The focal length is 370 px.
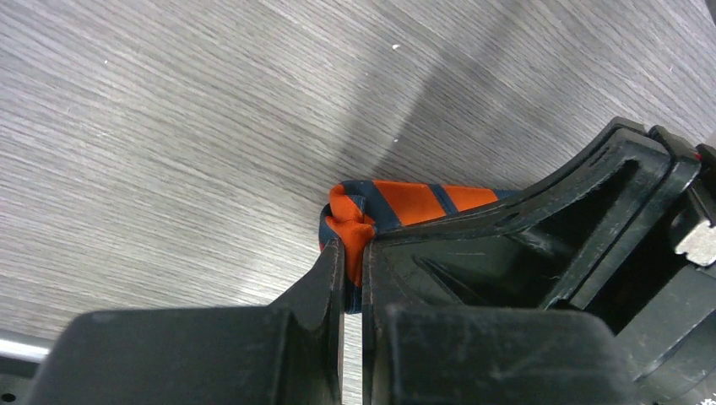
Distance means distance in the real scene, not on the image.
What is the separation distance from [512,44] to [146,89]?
17.5cm

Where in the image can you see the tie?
[406,202]

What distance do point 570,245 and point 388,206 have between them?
0.304ft

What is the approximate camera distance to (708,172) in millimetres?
92

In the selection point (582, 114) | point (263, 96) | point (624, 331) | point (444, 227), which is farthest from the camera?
point (582, 114)

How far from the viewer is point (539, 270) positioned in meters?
0.120

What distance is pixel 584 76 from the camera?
200 mm

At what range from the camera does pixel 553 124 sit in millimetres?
208

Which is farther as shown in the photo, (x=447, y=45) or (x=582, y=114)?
(x=582, y=114)

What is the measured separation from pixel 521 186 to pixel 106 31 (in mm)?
221

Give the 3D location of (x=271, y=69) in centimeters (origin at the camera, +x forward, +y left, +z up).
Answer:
(16.4, 3.9, 6.1)

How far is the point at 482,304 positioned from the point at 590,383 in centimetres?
11.5

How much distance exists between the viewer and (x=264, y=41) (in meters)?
0.159

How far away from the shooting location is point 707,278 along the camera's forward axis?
81mm

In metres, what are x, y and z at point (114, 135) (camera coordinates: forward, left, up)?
(0.160, 0.108, 0.031)

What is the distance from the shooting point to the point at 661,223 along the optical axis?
9.0 centimetres

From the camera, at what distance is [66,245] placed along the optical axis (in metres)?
0.173

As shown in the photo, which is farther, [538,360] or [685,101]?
[685,101]
